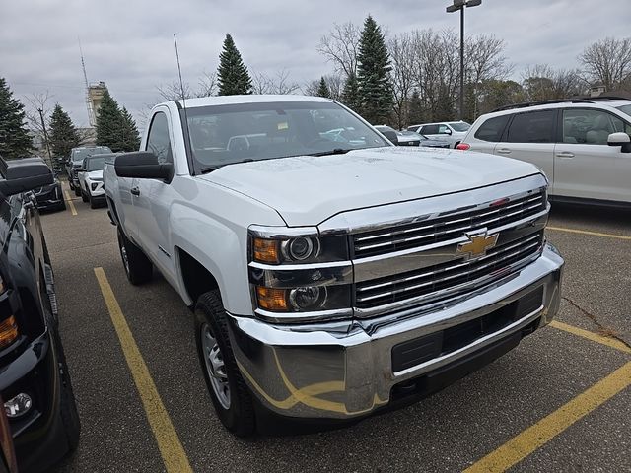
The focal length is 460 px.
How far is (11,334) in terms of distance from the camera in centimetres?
182

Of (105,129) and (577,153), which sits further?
(105,129)

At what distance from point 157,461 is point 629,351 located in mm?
3041

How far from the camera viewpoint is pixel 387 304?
6.49 ft

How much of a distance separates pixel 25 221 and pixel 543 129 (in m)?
6.93

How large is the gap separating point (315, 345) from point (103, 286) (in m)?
4.54

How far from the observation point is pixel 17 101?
36.8 metres

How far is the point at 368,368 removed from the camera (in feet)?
5.99

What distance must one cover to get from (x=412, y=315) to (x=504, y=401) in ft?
3.75

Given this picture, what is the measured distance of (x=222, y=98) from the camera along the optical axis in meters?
3.70

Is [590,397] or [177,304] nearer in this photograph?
[590,397]

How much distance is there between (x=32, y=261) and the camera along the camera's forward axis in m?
2.47

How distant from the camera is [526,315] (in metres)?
2.35

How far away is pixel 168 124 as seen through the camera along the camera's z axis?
339cm

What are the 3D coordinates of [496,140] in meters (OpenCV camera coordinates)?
(3.02, -1.60, 7.74)

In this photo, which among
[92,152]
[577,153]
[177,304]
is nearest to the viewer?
[177,304]

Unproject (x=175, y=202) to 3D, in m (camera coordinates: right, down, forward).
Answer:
(-0.87, -0.21, 2.89)

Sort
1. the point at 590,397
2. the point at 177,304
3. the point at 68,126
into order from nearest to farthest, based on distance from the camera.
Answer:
the point at 590,397 → the point at 177,304 → the point at 68,126

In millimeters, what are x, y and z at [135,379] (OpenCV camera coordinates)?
(-1265, 1009, 3266)

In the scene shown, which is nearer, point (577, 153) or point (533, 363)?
point (533, 363)

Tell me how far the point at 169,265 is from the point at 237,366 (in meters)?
1.29

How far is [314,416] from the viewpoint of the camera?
192cm

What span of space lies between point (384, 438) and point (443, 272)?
1005mm
